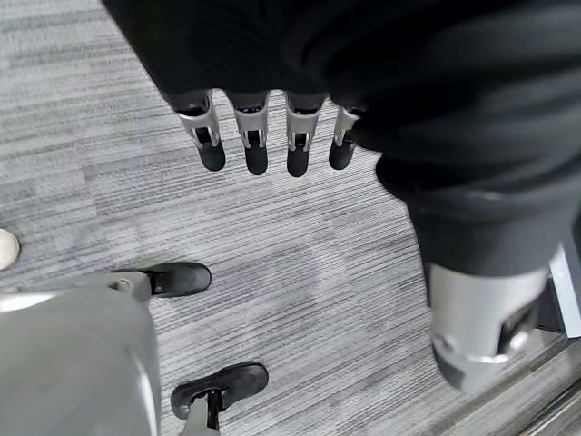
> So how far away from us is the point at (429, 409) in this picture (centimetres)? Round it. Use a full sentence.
From the viewpoint of this photo, the point at (429, 409) is 71 centimeters away.
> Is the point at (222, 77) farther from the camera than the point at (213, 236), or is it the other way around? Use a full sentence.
Of the point at (222, 77) and the point at (213, 236), the more remote from the camera is the point at (213, 236).
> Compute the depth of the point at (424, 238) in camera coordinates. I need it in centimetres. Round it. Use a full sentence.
Looking through the camera, the point at (424, 238) is about 7 centimeters away.
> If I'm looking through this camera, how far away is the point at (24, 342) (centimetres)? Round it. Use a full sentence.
The distance between the lens and the point at (24, 342) is 20 centimeters.
